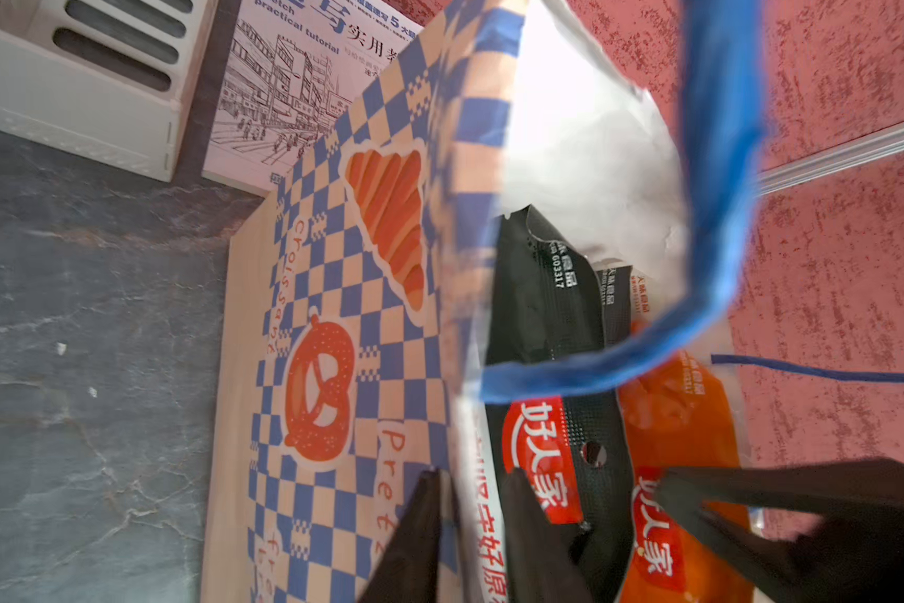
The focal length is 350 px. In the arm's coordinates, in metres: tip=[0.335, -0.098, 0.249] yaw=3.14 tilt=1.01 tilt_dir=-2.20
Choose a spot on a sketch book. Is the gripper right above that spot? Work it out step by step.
Sketch book: at (291, 73)
Spot straight below the gripper: (258, 432)
Gap right in the picture: about -0.018 m, ignoring height (the point only appears right of the landing spot because of the viewpoint)
Gap up in the picture: about 0.289 m
Picture right, in the arm's axes = (cos(yaw), sin(yaw)) = (cos(3.14), sin(3.14)) = (-1.000, 0.002)
Picture up, in the arm's axes = (-sin(yaw), cos(yaw)) = (-0.002, -1.000)
Move = gap right * picture right + gap up * picture up = -0.018 * (-1.000, 0.002) + 0.289 * (-0.002, -1.000) = (0.017, -0.289) m
Goal = tip + move = (0.335, -0.098) + (0.017, -0.289) = (0.352, -0.387) m
Distance to move = sqrt(0.017^2 + (-0.289)^2) = 0.289 m
Lined up (within 0.02 m)? 0.289 >= 0.02, so no
